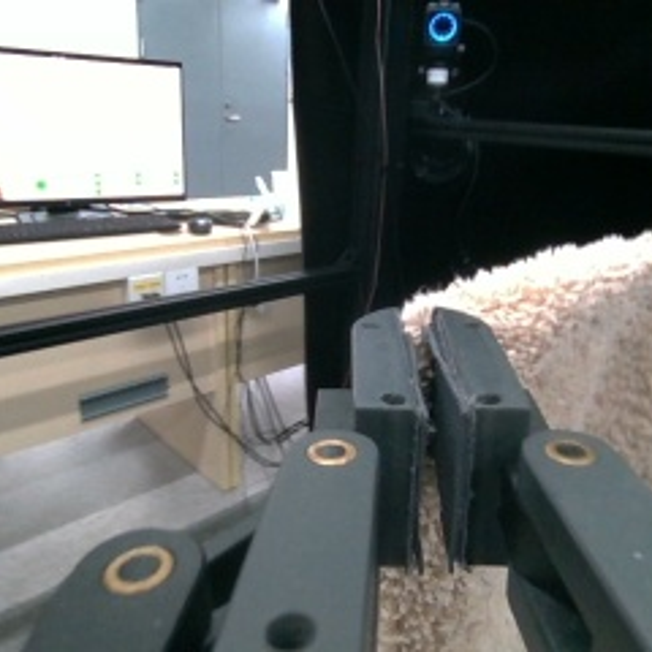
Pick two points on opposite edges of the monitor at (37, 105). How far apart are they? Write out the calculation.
Physical size ≈ 34.4 cm
Endpoints: (36, 51), (40, 203)
Apparent size = √((40 − 36)² + (203 − 51)²) = 152 px
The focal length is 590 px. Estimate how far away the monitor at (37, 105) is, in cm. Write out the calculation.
Depth = focal length × physical size / apparent size = 590 × 34.4 / 152 = 133.5 cm
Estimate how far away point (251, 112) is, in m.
4.045
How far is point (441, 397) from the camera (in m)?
0.092
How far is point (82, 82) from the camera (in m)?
1.399
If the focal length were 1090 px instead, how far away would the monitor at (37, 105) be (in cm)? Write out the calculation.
Depth = focal length × physical size / apparent size = 1090 × 34.4 / 152 = 246.7 cm
